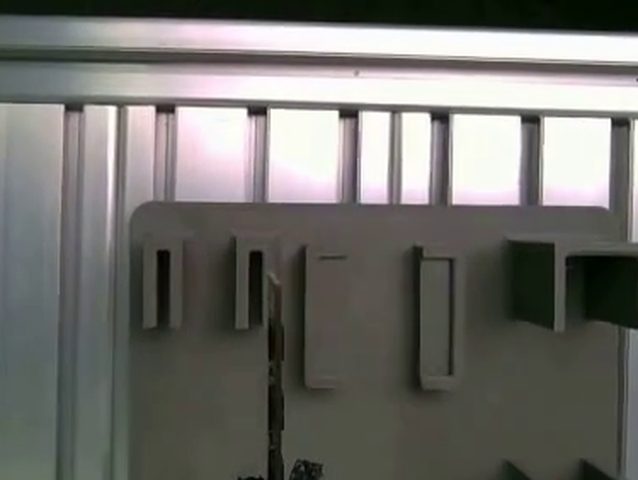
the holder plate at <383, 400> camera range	11 inches
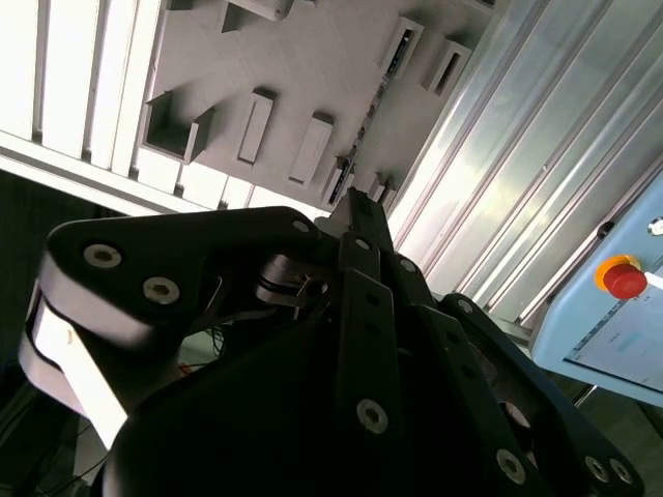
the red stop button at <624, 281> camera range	13 inches
